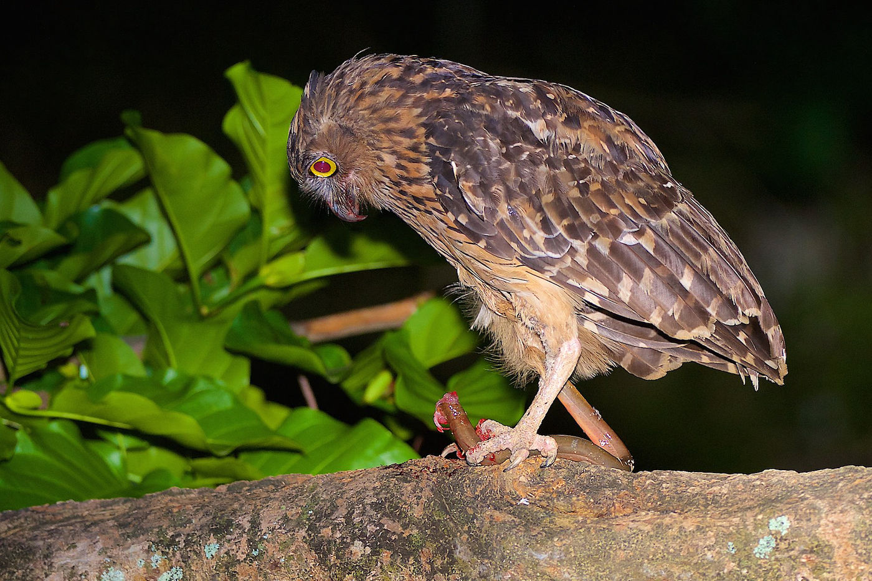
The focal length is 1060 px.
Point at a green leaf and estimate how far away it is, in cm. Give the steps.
Position in the image: (172, 411)
Edge pixels: (58, 392), (296, 444)
Span in pixels = √((296 - 58)² + (444 - 392)²) = 244 px
Real span ≈ 19.0 cm
Distance from the camera = focal length × real span / span in pixels = 1060 × 19.0 / 244 = 82.5 cm
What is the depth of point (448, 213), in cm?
78.9
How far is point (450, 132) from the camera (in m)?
0.788
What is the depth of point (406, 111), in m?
0.804
